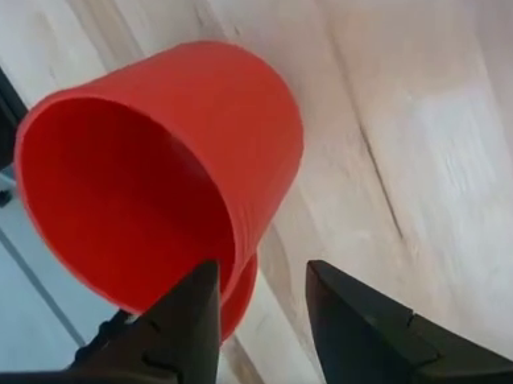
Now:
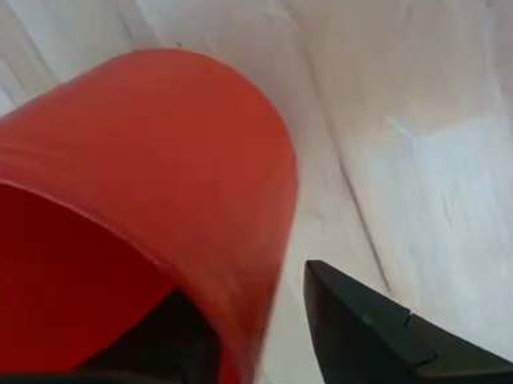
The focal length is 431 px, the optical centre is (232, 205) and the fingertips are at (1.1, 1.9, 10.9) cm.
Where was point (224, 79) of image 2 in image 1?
[256, 70]
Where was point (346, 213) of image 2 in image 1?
[365, 168]
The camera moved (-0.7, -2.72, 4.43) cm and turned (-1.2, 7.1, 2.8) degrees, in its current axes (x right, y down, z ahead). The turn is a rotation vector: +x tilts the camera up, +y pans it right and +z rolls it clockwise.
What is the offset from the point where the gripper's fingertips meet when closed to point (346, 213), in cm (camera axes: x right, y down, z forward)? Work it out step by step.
In image 1: (365, 168)
Lens distortion: small
Without the rotation = (365, 168) rotated by (1.2, -7.1, -2.8) degrees = (307, 155)
Parallax in y = 155 - 213 = -58 px
Pixels from centre = 155 - 205 = -50 px
Depth = (focal length * move down - pixels from centre * move ahead) / parallax = (431 * (-2.72) - (-50) * 4.43) / (-58) = (-1172.32 - (-221.5)) / (-58) = -950.82 / (-58) = 16.4 cm
Right of the camera = (x - centre x) * depth / focal length = (346 - 232) * 16.4 / 431 = 4.3 cm
Down from the camera = (y - centre y) * depth / focal length = (213 - 205) * 16.4 / 431 = 0.3 cm
Offset = (right, down, depth) - fingertips = (4.3, 0.3, 16.4) - (1.1, 1.9, 10.9) = (3.2, -1.6, 5.5) cm
Between the fingers? no
